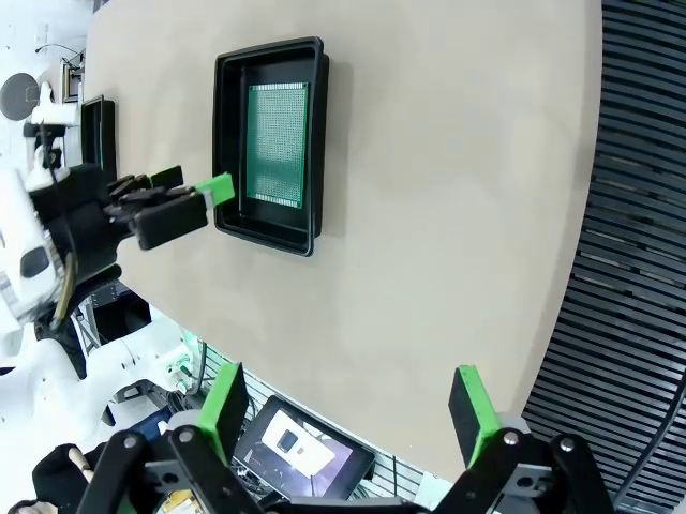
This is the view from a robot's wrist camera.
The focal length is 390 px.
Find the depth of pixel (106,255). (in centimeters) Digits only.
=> 26.2
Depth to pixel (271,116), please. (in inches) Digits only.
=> 14.0
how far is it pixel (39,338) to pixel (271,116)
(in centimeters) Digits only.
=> 198.9
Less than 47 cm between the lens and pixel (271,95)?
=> yep
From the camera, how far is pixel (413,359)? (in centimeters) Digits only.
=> 33.4
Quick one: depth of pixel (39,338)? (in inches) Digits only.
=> 60.4
